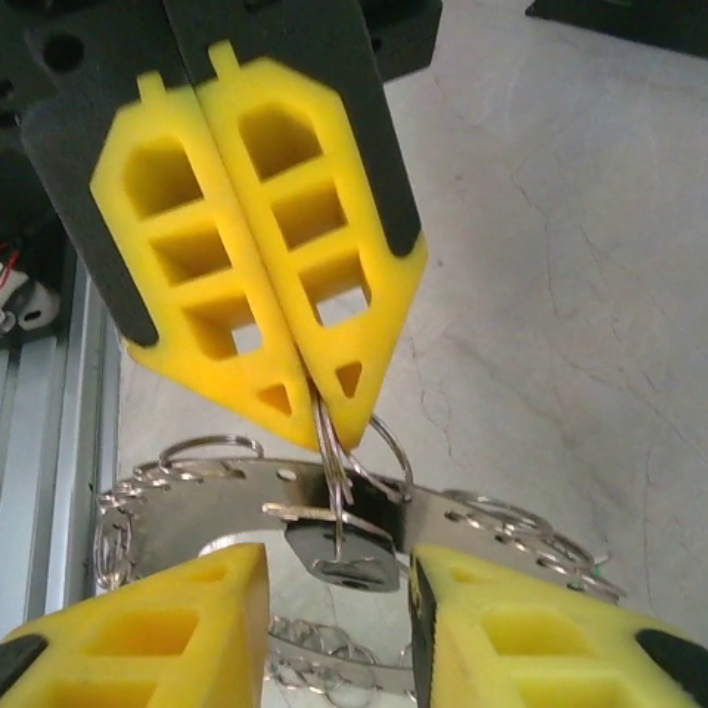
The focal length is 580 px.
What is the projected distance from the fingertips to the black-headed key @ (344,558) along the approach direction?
2.5 cm
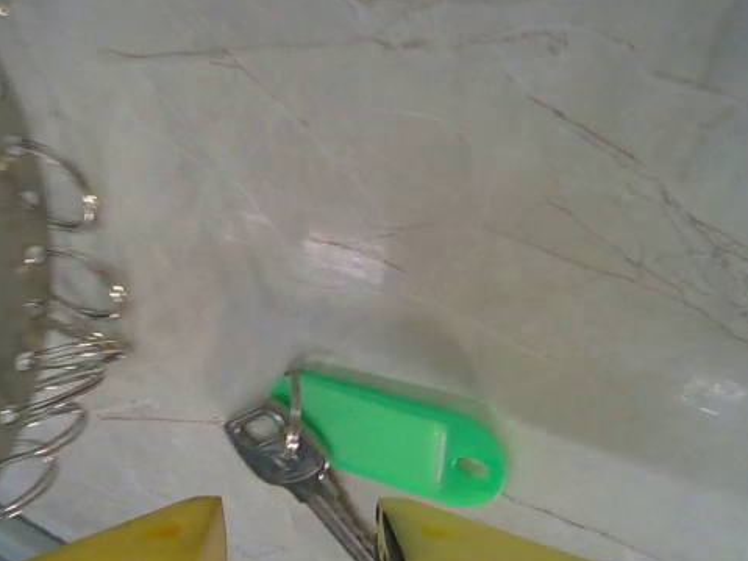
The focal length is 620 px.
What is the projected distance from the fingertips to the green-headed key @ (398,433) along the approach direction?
2.5 cm
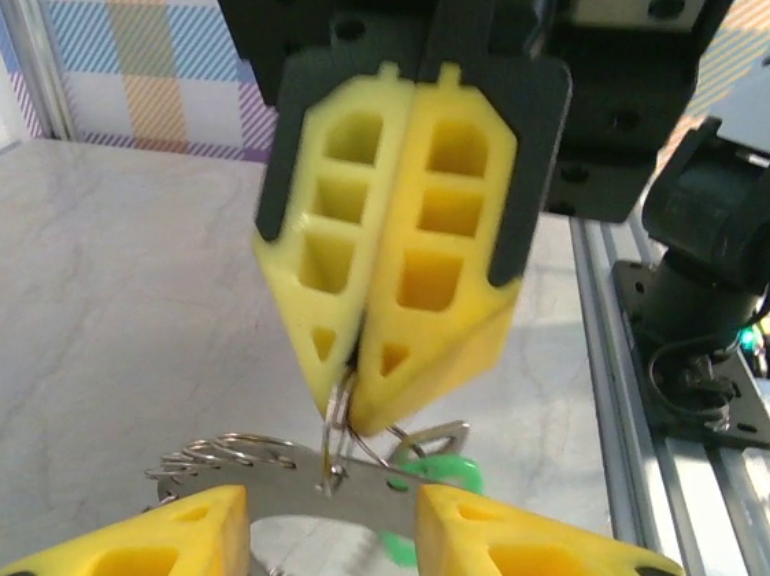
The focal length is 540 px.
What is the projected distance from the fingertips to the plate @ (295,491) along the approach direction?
1.3 cm
